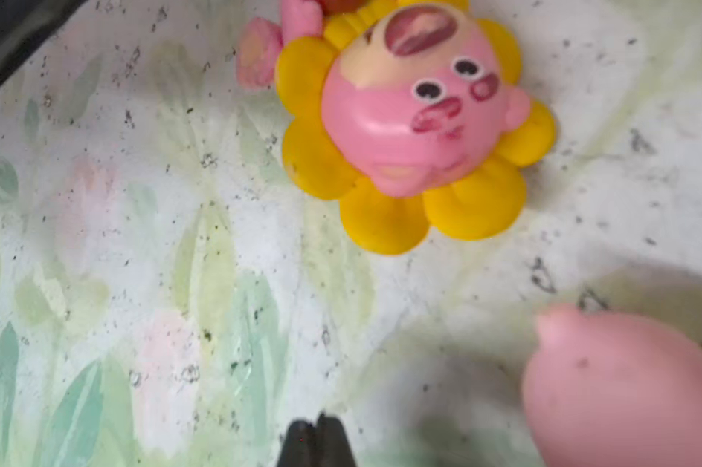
Looking at this photo, what's the depth of the pink pig at column 419, row 97? Answer in cm. Leave out the unit.
Answer: 8.6
How wide do my fingers need to spread to hold the pink pig at column 419, row 97? Answer in cm. Leave out the unit.
Answer: 3.2
